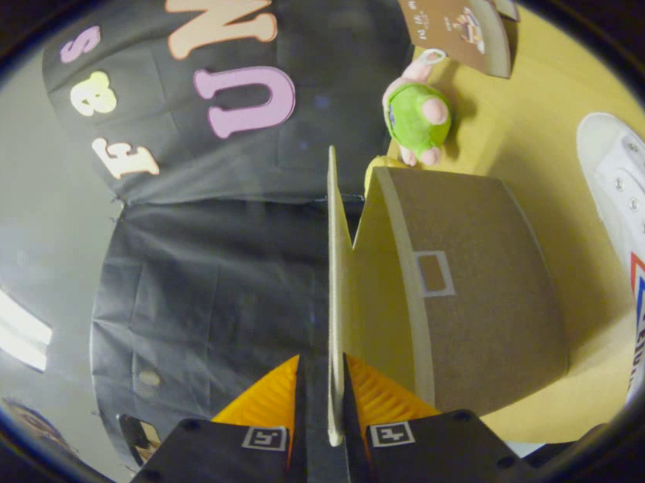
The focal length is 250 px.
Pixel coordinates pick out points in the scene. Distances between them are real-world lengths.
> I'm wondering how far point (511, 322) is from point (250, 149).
Somewhere around 100 cm.
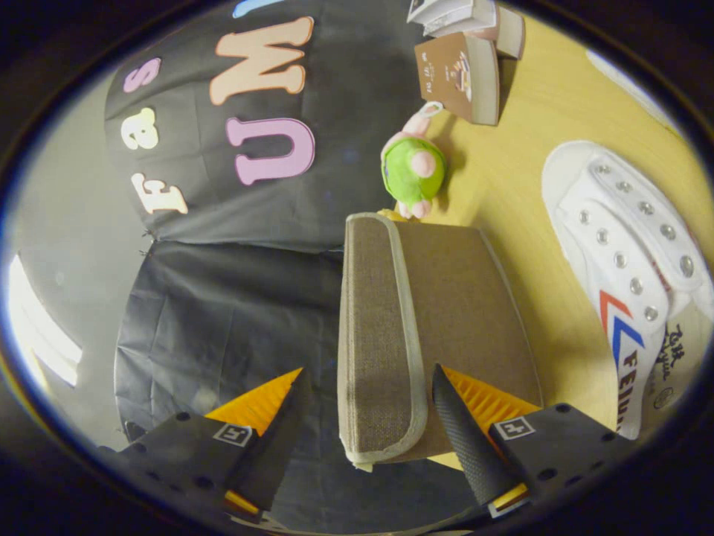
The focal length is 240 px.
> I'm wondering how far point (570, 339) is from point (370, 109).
Somewhere around 83 cm.
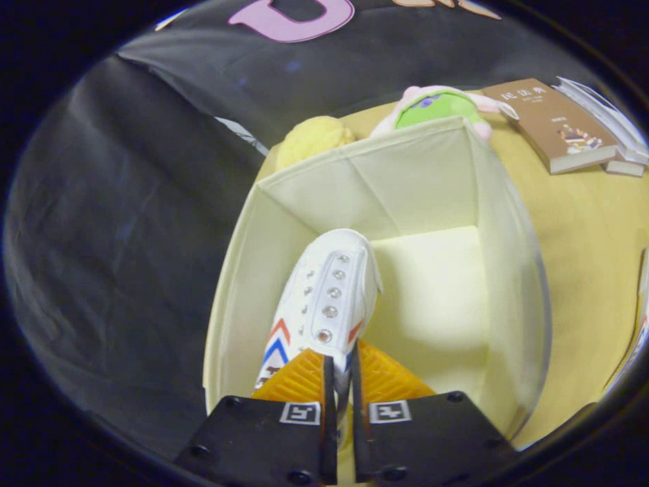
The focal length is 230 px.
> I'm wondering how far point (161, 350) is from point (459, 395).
Somewhere around 64 cm.
